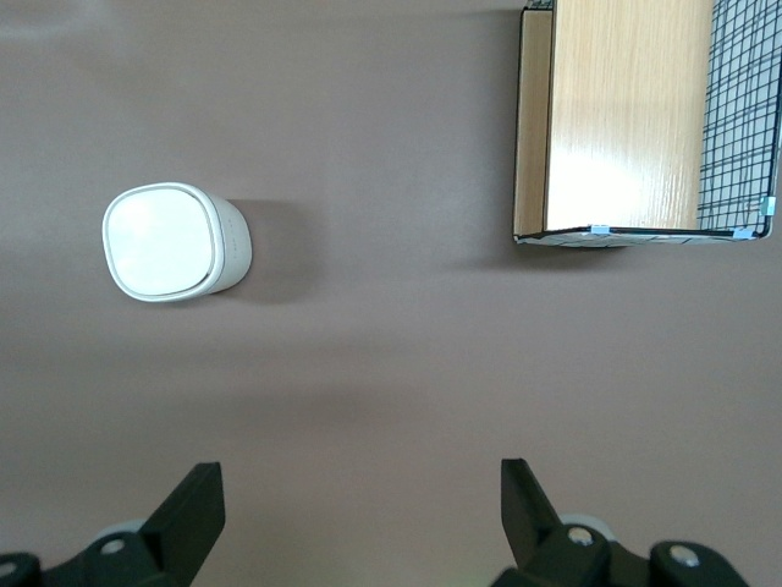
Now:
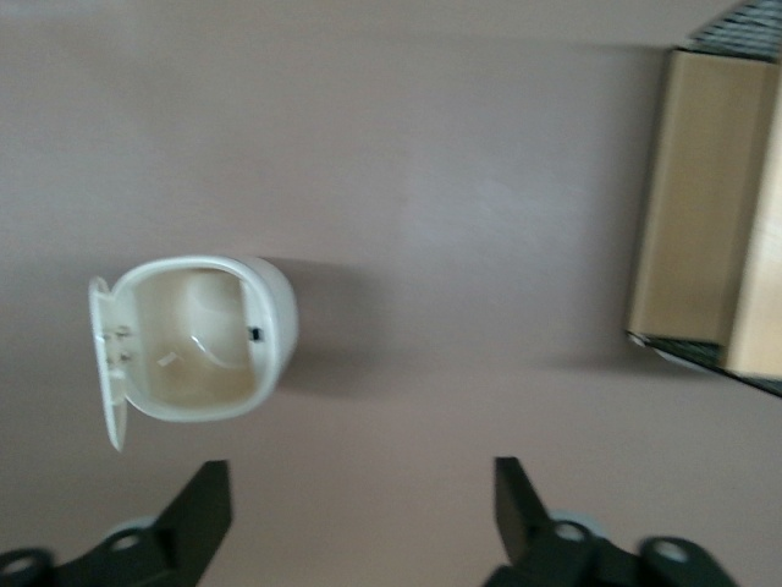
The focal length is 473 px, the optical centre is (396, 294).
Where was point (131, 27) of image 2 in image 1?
[116, 35]
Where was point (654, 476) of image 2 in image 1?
[553, 358]
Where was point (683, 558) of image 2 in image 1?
on the gripper
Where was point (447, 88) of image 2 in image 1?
[352, 58]
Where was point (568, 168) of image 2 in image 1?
[452, 110]
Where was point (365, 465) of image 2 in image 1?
[315, 361]
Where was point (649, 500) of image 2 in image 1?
[551, 380]
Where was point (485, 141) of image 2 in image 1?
[385, 95]
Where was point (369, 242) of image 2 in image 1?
[303, 181]
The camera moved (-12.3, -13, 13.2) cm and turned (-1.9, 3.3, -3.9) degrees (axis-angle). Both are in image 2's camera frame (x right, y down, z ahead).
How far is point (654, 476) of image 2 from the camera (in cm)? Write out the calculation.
In image 1: (553, 358)
Lens distortion: small
With the camera's turn undone = (553, 358) rotated by (1.9, -3.3, 3.9) degrees = (519, 351)
Shift in x = 519 − 654 = -135 px
Pixels from centre = 519 − 396 = 123 px
Depth = (focal length × move right − pixels from centre × move ahead) ÷ shift = (473 × (-12.3) − 123 × 13.2) ÷ (-135) = (-5817.9 − 1623.6) ÷ (-135) = -7441.5 ÷ (-135) = 55.1 cm
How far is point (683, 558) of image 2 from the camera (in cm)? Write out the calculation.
In image 1: it moves with the camera, so can't triangulate
Depth ≈ 8.7 cm
